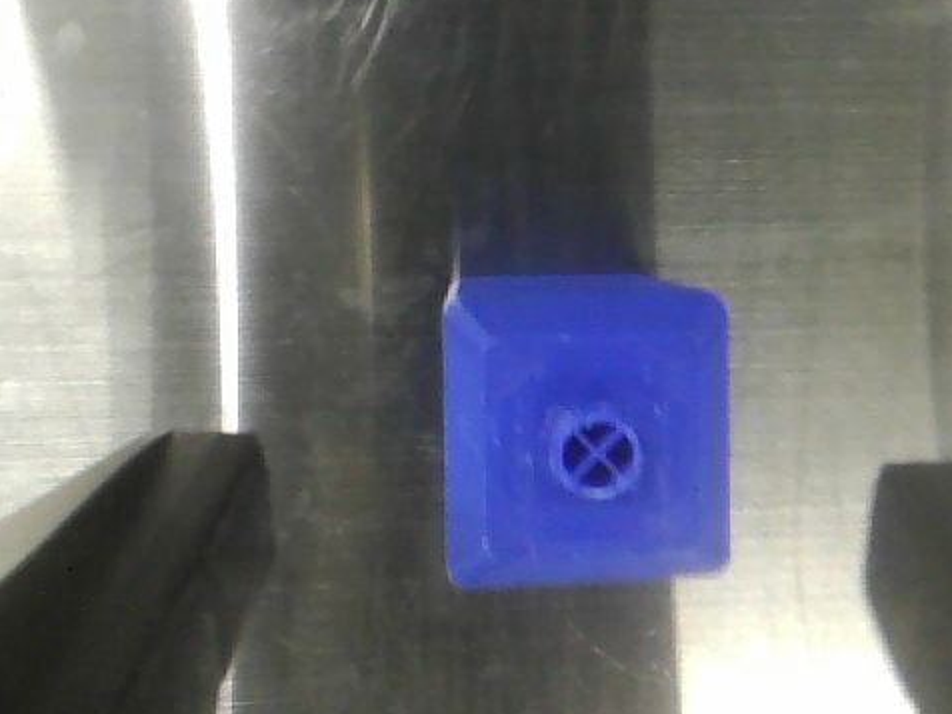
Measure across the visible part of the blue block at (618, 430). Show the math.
Real span ≈ 4.7 cm
Edge pixels: (447, 432), (727, 429)
Span in pixels = √((727 - 447)² + (432 - 429)²) = 280 px
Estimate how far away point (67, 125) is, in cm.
19.9
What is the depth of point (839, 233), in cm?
21.8
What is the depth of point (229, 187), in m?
0.207
